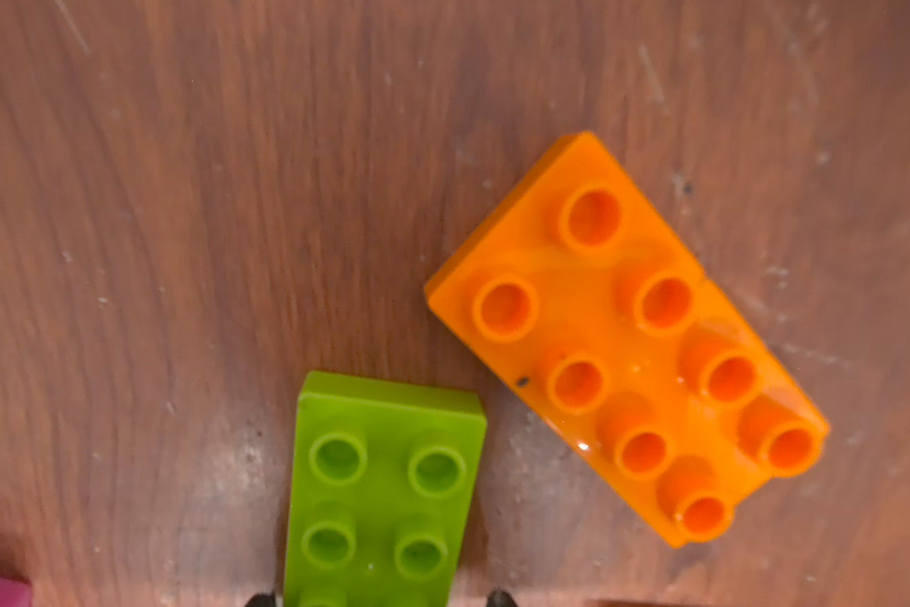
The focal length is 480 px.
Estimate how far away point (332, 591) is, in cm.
8.7
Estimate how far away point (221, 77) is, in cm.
7.2
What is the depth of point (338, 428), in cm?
7.9
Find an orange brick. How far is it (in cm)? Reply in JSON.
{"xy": [574, 291], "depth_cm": 7.3}
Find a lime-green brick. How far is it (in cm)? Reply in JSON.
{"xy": [386, 441], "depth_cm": 8.0}
